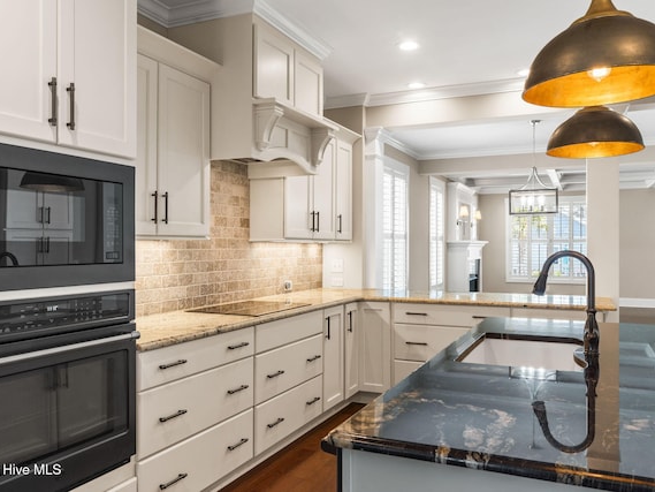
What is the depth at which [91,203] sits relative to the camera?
199 cm

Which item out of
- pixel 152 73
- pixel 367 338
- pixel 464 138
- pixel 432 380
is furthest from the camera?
pixel 464 138

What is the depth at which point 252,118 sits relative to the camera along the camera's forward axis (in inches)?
127

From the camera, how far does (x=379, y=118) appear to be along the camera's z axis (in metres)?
5.17

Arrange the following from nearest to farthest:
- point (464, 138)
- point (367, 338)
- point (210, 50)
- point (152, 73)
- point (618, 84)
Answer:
point (618, 84), point (152, 73), point (210, 50), point (367, 338), point (464, 138)

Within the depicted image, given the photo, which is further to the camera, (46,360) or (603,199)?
(603,199)

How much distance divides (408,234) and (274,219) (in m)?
3.62

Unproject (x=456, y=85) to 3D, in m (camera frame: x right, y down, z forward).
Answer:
(1.12, -1.39, 4.80)

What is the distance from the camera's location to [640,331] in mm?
2400

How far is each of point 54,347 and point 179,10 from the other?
2.34 meters

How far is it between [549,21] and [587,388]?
2819 mm

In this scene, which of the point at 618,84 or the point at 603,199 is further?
the point at 603,199

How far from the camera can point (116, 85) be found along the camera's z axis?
6.91 ft

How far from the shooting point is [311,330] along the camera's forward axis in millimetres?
3722

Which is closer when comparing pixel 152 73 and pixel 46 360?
pixel 46 360

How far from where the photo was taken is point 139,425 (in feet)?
7.50

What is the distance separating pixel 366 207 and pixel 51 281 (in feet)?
11.8

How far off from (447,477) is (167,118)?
2.42 metres

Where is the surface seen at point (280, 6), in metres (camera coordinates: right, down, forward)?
(-0.28, -1.44, 3.33)

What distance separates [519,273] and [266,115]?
1025cm

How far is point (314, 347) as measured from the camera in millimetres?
3771

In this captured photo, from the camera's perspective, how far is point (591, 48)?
135cm

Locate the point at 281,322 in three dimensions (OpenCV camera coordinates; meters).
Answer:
(-0.28, 0.46, 3.33)
